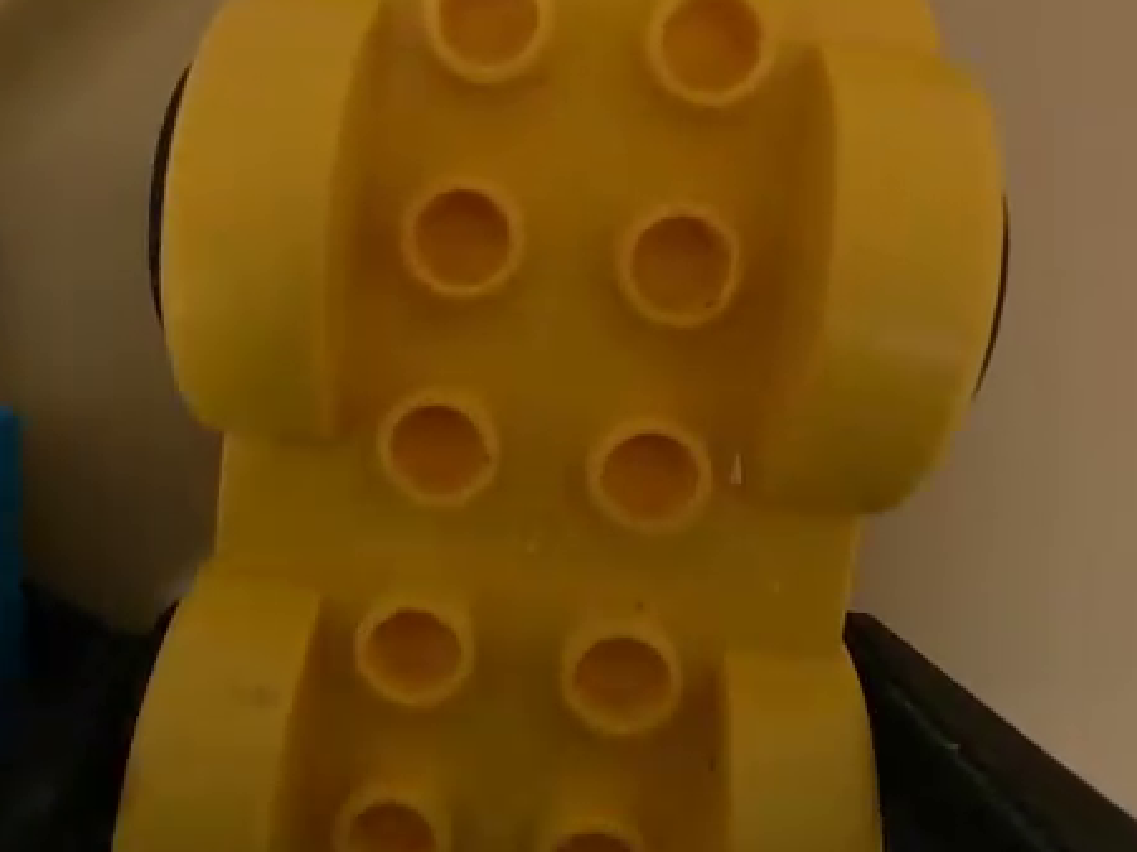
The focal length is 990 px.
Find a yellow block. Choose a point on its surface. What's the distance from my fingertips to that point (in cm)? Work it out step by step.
Where the fingertips would meet: pixel (503, 677), depth ≈ 9.5 cm
Yellow block: pixel (545, 366), depth ≈ 7.2 cm
Forward = object depth - fingertip depth = 7.2 - 9.5 = -2.3 cm
Right of the fingertips ≈ 0.3 cm
Down from the fingertips ≈ -3.1 cm
Distance = sqrt(forward^2 + right^2 + down^2) = sqrt((-2.3)^2 + 0.3^2 + (-3.1)^2) = 3.9 cm
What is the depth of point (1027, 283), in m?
0.095
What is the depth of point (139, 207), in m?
0.096
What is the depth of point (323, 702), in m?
0.075
